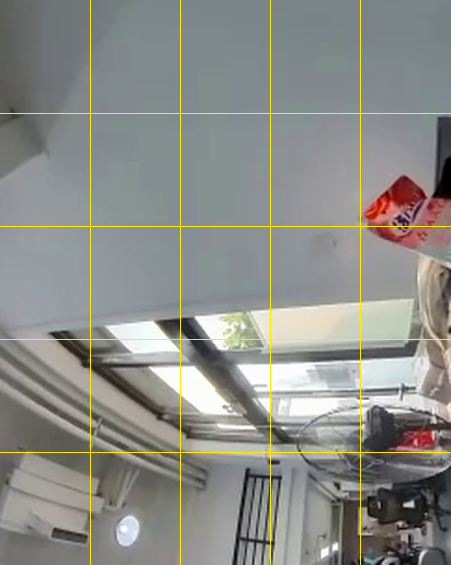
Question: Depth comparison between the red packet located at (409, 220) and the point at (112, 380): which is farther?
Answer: the point at (112, 380)

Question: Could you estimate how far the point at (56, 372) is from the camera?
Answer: 3.30 m

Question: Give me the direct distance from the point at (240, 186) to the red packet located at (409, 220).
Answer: 0.73 m

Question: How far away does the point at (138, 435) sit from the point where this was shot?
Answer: 4.31 m

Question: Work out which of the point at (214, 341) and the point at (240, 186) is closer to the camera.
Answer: the point at (240, 186)

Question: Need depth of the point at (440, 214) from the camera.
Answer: 0.49 m

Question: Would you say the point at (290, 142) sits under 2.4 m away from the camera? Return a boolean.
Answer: true

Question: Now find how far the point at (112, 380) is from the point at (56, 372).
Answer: 0.80 m

